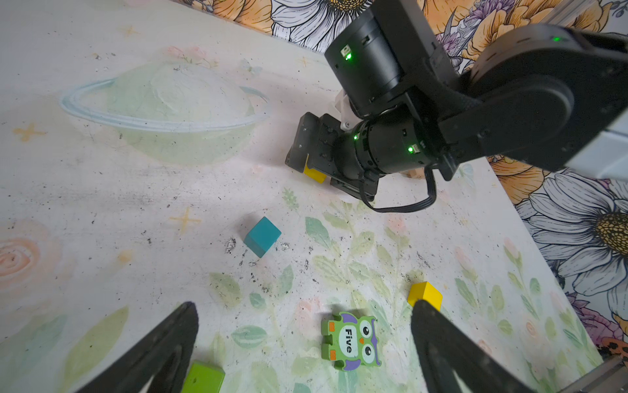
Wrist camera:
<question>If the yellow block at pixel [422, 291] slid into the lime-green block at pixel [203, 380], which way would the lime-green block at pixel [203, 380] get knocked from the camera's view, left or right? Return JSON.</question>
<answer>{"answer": "left"}</answer>
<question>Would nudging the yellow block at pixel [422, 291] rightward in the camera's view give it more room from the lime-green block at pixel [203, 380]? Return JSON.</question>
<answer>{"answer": "yes"}</answer>
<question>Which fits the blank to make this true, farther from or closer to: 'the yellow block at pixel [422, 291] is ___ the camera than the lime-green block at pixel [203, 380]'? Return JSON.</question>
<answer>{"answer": "farther from"}</answer>
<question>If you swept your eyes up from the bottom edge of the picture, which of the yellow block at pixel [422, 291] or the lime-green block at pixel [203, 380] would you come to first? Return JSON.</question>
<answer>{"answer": "the lime-green block"}</answer>
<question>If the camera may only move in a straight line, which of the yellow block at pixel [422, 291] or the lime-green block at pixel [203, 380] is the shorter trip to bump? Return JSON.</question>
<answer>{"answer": "the lime-green block"}</answer>
